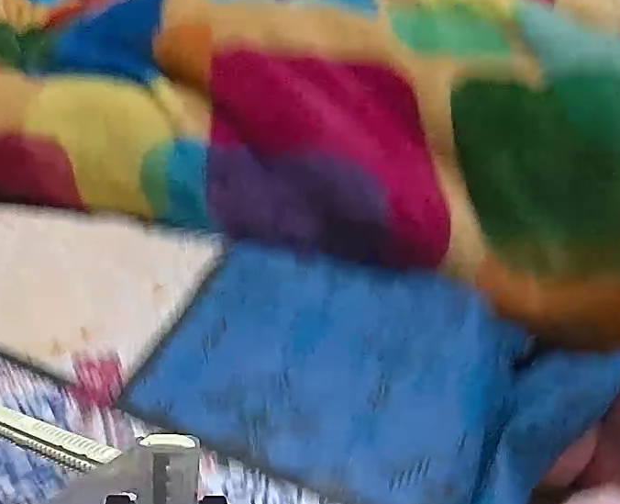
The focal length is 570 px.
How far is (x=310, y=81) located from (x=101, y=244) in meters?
0.162

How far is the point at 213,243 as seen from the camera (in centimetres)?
28.9

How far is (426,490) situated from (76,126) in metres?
0.325

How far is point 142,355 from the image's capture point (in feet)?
0.759

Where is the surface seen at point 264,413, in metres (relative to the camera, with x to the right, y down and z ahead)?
(-0.017, 0.061, 0.210)

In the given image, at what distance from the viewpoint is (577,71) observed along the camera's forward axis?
31.4 centimetres

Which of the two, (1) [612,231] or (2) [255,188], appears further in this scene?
(2) [255,188]

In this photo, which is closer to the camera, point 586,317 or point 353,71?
point 586,317

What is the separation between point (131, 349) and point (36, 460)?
6.5 cm

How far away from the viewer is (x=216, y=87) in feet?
1.185

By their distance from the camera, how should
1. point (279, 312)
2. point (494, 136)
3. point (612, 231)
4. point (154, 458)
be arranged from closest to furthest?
point (154, 458)
point (279, 312)
point (612, 231)
point (494, 136)

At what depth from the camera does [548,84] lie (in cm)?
31.9

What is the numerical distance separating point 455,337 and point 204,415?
0.114 metres

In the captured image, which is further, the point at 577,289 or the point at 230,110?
the point at 230,110

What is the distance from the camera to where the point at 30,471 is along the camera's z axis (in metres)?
0.184

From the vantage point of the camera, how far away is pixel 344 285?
0.266 metres

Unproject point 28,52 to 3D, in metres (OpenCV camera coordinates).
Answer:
(-0.271, -0.221, 0.512)

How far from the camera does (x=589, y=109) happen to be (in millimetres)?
301

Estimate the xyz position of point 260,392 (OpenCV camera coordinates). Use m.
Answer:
(-0.019, 0.055, 0.218)

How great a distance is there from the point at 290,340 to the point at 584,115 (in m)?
0.221

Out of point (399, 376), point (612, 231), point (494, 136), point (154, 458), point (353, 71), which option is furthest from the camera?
point (353, 71)

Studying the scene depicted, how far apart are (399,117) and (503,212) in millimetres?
82

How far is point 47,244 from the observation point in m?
0.294
